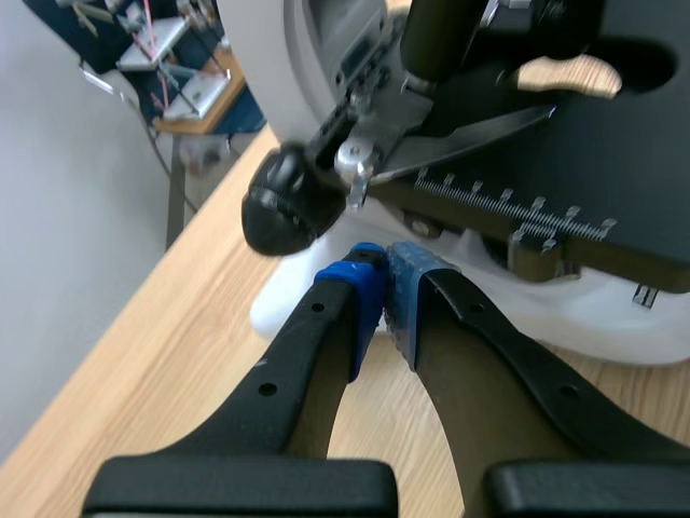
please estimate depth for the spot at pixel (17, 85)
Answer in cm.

100.6 centimetres

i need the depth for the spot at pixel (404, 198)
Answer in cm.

15.1 centimetres

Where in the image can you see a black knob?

(283, 206)

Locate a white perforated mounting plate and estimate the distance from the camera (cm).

The camera can't see the white perforated mounting plate from here.

